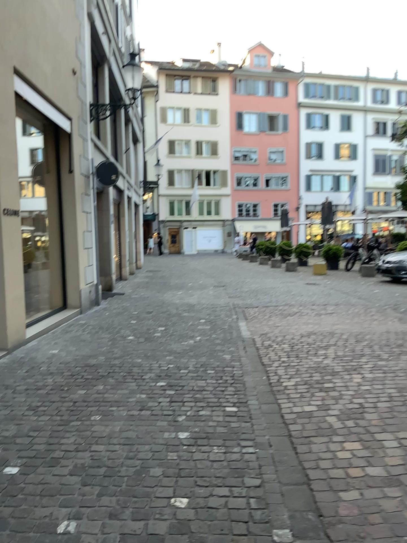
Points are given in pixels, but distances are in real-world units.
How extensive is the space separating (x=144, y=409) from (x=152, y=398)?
0.79 ft

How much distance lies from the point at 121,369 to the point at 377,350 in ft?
8.84

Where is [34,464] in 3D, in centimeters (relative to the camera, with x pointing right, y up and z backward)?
(-99, -116, -264)

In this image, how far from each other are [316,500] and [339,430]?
0.84 metres

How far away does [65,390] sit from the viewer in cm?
391

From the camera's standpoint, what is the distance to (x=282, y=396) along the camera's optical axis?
3.76m

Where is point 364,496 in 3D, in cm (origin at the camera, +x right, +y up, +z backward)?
(82, -117, -228)

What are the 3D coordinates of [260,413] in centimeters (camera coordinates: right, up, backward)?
(44, -112, -342)

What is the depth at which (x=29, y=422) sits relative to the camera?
325 centimetres

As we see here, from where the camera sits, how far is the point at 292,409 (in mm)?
3461

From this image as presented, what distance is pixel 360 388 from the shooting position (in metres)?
3.82

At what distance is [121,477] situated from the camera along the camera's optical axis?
8.20 ft

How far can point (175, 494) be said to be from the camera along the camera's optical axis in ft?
7.68

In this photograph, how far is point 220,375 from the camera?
4398 millimetres

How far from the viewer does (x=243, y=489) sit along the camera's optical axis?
238 cm
